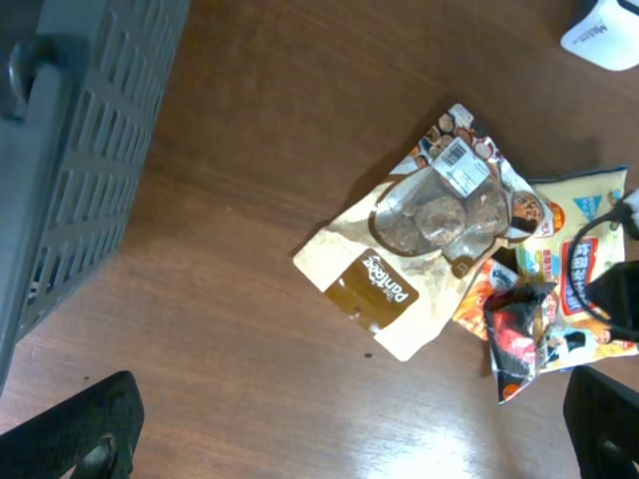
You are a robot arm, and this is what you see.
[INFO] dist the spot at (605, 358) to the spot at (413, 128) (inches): 14.2
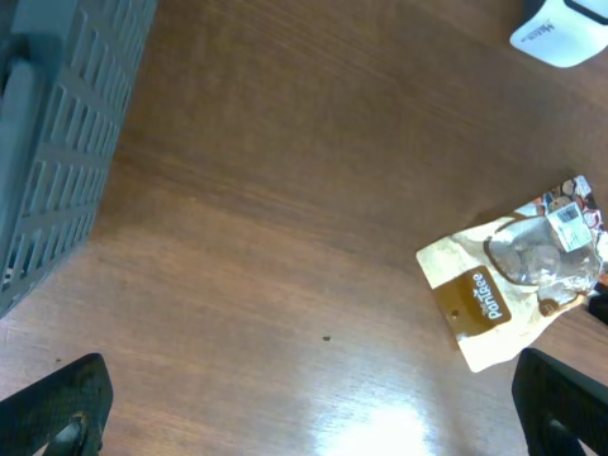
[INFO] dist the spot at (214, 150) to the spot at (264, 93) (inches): 3.0
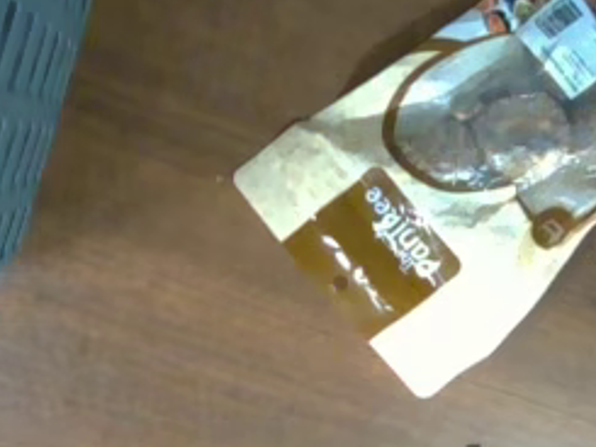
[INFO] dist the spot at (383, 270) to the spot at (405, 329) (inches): 1.3
